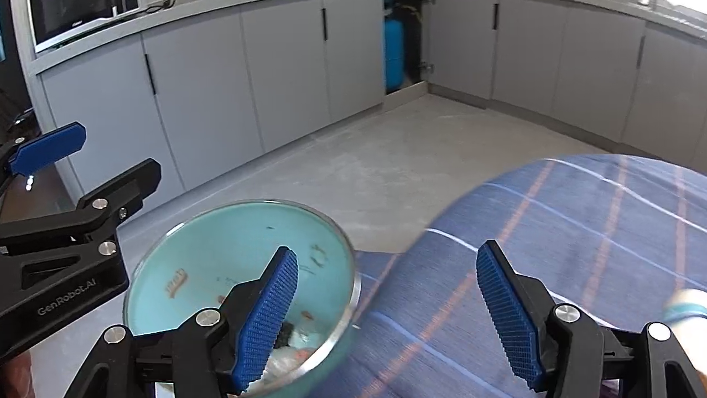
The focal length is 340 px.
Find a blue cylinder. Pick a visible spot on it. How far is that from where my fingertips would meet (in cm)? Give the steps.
Where the fingertips would meet: at (386, 256), depth ≈ 12.9 cm
Blue cylinder: at (392, 25), depth ≈ 188.1 cm
Ahead = object depth - fingertip depth = 188.1 - 12.9 = 175.2 cm
Right of the fingertips ≈ 5.0 cm
Down from the fingertips ≈ -83.3 cm
Total distance = sqrt(ahead^2 + right^2 + down^2) = sqrt(175.2^2 + 5.0^2 + (-83.3)^2) = 194.1 cm
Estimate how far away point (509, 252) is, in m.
0.26
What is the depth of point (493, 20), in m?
1.70
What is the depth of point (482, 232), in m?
0.28
